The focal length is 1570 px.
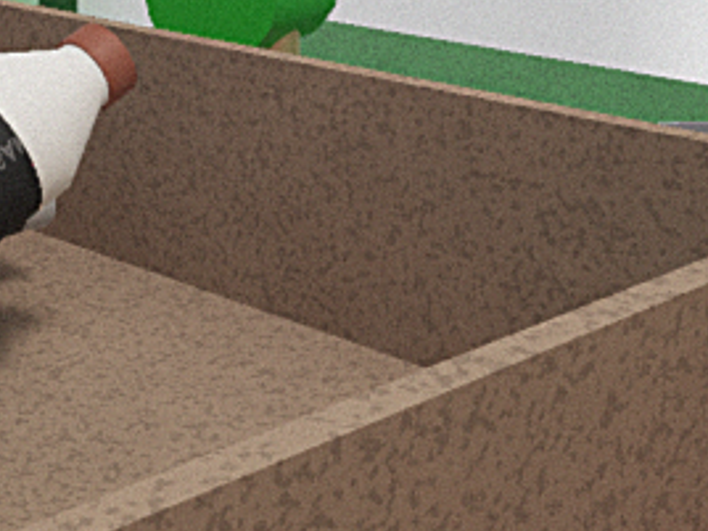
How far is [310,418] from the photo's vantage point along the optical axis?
30.6 centimetres

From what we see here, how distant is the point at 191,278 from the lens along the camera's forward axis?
2.433 feet

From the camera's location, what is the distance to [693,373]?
1.313 ft

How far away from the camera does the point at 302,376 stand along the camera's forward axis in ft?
2.09
